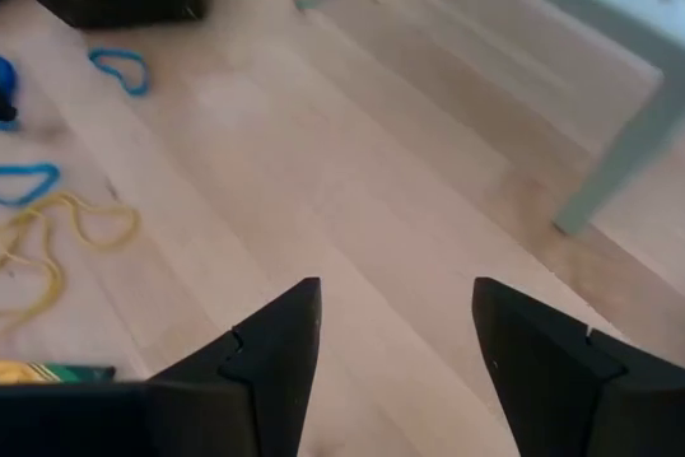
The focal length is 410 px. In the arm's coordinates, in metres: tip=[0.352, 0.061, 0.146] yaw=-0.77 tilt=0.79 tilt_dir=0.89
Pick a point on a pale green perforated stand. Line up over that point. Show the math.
Pale green perforated stand: at (621, 139)
Spot straight below the gripper: (405, 364)
Gap right in the picture: about 0.107 m
Gap up in the picture: about 0.091 m
Picture right, in the arm's axes = (cos(yaw), sin(yaw)) = (cos(-0.77), sin(-0.77)) = (0.718, -0.696)
Picture up, in the arm's axes = (-sin(yaw), cos(yaw)) = (0.696, 0.718)
Move = gap right * picture right + gap up * picture up = 0.107 * (0.718, -0.696) + 0.091 * (0.696, 0.718) = (0.140, -0.009) m
Goal = tip + move = (0.352, 0.061) + (0.140, -0.009) = (0.492, 0.052) m
Length of the move = sqrt(0.140^2 + (-0.009)^2) = 0.140 m
Lined up to begin with (within 0.02 m)? 0.140 >= 0.02, so no
